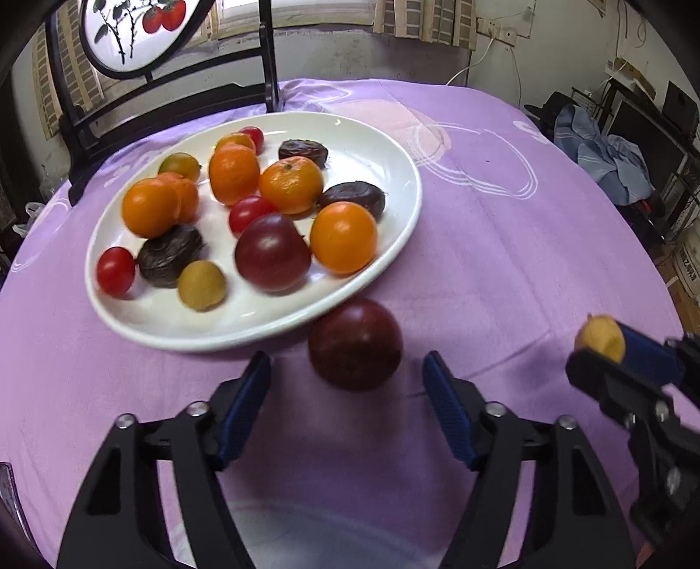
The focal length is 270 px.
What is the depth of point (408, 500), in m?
0.092
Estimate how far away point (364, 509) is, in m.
0.090
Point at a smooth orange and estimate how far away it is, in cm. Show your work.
Position in the image: (344, 230)
Opposite edges: (343, 201), (343, 275)
Size in pixels = 275 - 201 = 74 px
True size ≈ 3.6 cm
Depth = focal length × true size / size in pixels = 270 × 3.6 / 74 = 13.1 cm
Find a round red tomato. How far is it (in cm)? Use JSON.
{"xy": [249, 208], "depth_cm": 14.7}
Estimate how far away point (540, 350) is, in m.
0.130
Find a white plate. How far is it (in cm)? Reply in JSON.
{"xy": [154, 318], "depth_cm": 12.4}
